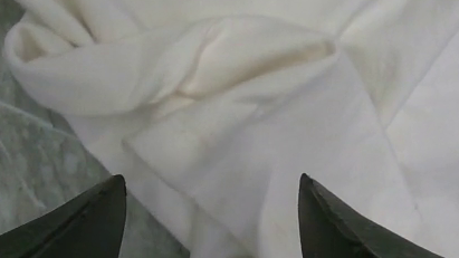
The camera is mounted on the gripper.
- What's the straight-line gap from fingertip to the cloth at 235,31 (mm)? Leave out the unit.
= 58
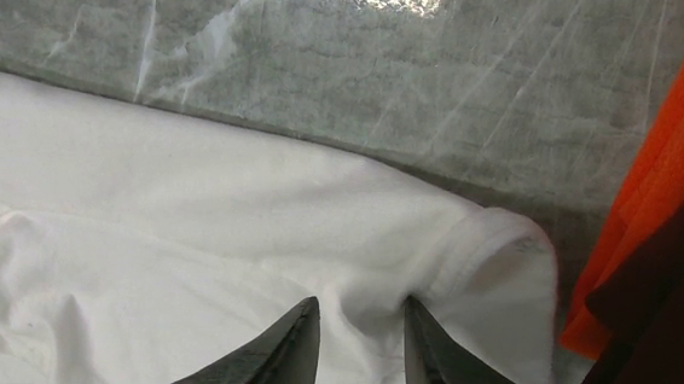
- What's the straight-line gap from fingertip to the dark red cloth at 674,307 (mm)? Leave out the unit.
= 86
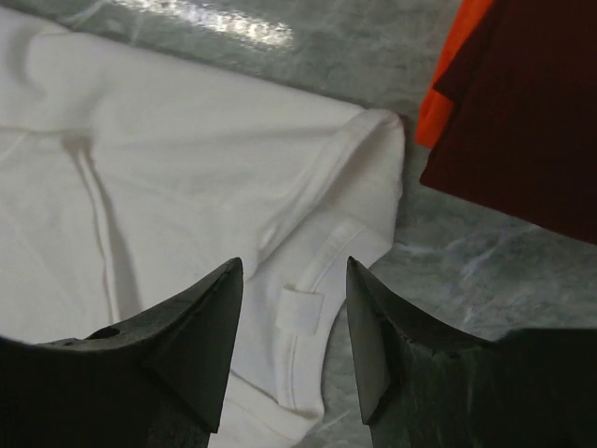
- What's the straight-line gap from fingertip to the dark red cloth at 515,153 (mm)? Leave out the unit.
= 93
